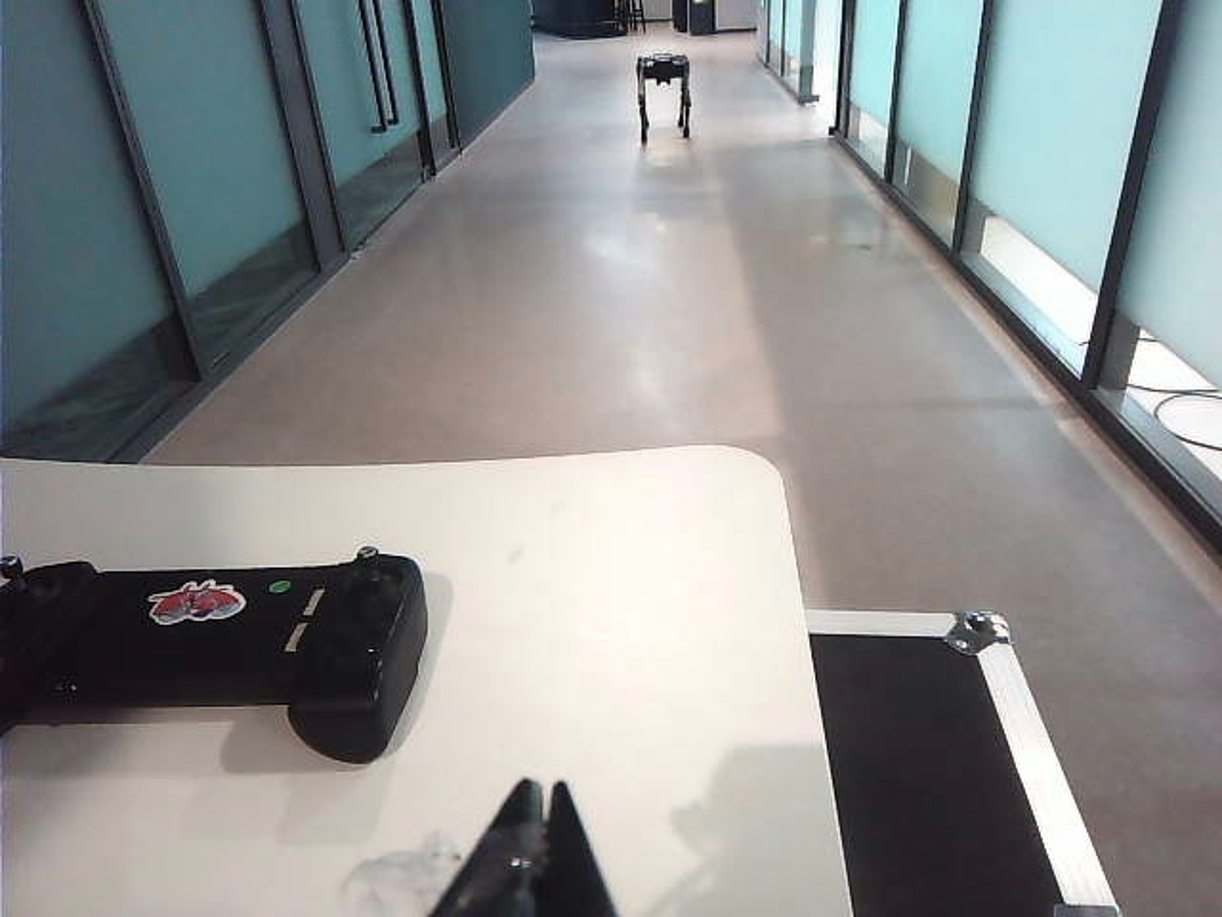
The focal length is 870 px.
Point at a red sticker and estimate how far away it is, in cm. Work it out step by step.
Pixel: (205, 600)
Edges: (154, 605), (243, 596)
Apparent size = √((243 - 154)² + (605 - 596)²) = 89 px
Actual size ≈ 4.3 cm
Distance = focal length · actual size / apparent size = 870 · 4.3 / 89 = 42.0 cm
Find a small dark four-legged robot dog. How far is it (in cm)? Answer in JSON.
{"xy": [659, 67], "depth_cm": 555.3}
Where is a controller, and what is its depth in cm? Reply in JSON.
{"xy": [325, 640], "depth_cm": 39.5}
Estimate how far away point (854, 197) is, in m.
4.04
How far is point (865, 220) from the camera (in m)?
3.71
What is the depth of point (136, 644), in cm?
41.6
